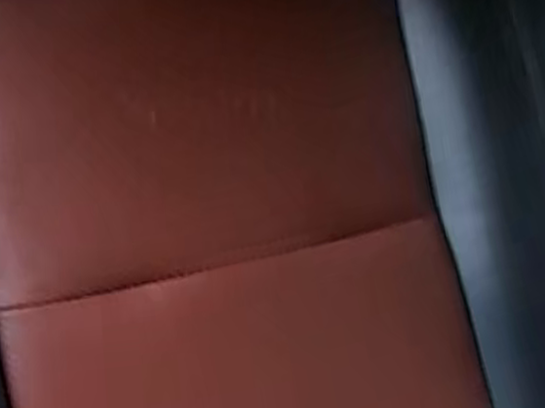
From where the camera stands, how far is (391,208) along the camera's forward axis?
570 mm

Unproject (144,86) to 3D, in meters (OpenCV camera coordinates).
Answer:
(-0.084, -0.078, 0.494)

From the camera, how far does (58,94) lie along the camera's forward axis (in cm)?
48.5

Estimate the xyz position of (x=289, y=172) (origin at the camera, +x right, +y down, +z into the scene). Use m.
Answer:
(0.011, -0.022, 0.558)

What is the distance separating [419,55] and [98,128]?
23.1 cm

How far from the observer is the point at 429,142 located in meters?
0.562

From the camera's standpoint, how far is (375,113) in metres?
0.586

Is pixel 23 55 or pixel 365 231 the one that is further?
pixel 365 231

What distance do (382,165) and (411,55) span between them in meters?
0.081

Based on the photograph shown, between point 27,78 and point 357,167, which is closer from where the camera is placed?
point 27,78

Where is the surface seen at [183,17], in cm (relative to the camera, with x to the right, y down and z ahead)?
(-5.9, -12.4, 50.5)

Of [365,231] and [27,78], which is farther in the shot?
[365,231]

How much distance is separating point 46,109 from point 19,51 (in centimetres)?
4.7

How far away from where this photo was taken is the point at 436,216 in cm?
57.6

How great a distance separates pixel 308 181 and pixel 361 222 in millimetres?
48

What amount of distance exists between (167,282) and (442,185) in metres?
0.221

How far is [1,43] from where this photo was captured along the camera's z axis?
1.471 ft

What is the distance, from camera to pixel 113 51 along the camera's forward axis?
0.475 m

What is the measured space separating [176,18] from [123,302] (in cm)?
19.1

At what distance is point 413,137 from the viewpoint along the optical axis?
0.572 meters

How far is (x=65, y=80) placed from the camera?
0.482 meters
